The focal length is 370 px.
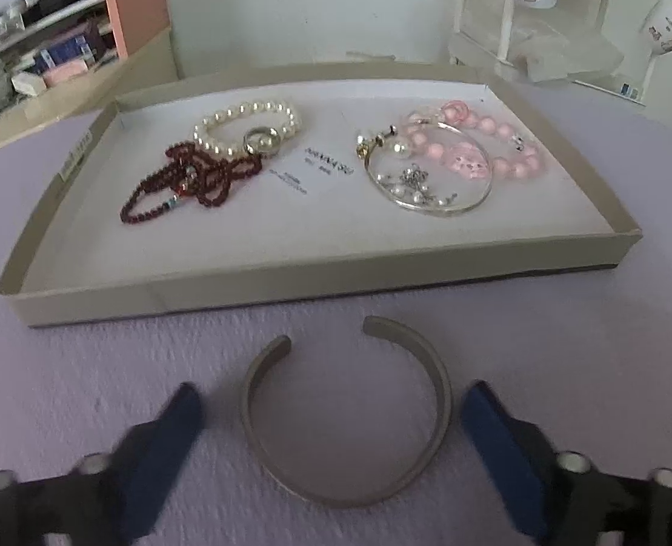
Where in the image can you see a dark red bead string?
(179, 181)

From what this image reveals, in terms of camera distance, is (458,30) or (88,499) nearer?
(88,499)

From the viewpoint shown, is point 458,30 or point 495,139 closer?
point 495,139

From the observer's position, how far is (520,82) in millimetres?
470

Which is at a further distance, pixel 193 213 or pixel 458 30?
pixel 458 30

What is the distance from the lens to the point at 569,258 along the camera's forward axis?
0.142m

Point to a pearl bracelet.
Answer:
(246, 123)

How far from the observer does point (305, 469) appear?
0.336 feet

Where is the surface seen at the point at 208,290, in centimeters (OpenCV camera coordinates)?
(-4.6, 0.6, 12.7)

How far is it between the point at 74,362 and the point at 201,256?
7.4 centimetres

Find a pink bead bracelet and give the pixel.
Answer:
[494, 145]

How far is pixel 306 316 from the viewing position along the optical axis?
0.455ft

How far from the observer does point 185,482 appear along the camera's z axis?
0.098 meters

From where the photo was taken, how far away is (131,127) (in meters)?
0.232

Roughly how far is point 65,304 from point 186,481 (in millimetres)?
84

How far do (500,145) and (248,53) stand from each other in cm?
68.1

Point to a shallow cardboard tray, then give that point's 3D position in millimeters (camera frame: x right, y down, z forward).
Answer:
(312, 284), at (-8, 4, 133)

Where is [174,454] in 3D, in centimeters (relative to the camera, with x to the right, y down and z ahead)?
(-4.3, 4.8, 8.4)

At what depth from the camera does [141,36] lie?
1.536 feet

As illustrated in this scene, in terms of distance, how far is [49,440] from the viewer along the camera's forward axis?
0.330 feet

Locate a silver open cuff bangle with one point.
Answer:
[349,478]

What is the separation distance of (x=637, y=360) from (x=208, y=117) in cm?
28.6
